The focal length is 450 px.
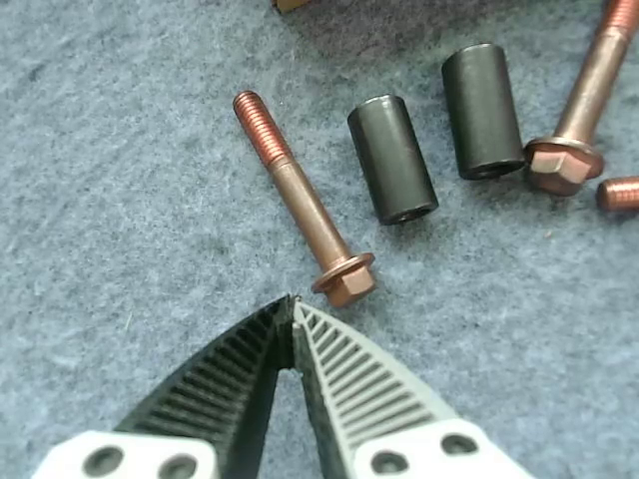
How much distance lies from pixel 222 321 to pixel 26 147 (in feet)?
0.318

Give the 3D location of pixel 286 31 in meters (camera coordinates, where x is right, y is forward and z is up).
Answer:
(-0.011, 0.151, 0.069)

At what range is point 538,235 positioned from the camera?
13.1cm

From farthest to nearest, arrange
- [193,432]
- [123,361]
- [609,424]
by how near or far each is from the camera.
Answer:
[123,361]
[609,424]
[193,432]

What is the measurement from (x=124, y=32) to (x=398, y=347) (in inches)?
5.65

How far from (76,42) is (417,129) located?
12.7 cm

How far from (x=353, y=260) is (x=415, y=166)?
0.031m

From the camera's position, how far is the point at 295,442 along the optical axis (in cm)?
13.6

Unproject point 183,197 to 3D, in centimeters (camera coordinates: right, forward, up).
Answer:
(-4.5, 15.0, 1.4)

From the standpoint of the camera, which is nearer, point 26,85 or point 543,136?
point 543,136

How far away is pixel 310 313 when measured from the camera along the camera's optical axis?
11.8cm

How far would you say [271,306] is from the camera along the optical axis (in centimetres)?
12.2

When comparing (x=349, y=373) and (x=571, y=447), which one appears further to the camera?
(x=571, y=447)

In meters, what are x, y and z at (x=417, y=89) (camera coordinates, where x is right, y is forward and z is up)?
(0.031, 0.141, 0.047)

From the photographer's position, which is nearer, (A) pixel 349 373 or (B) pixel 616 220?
(A) pixel 349 373

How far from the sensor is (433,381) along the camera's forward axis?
0.432ft

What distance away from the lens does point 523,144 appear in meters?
0.134

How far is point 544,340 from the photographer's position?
0.128 m

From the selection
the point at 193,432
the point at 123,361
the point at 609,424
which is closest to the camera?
the point at 193,432

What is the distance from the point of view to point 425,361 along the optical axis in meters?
0.132

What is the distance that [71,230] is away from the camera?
15.5cm

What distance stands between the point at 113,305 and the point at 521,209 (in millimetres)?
133

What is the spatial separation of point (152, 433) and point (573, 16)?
0.157 metres
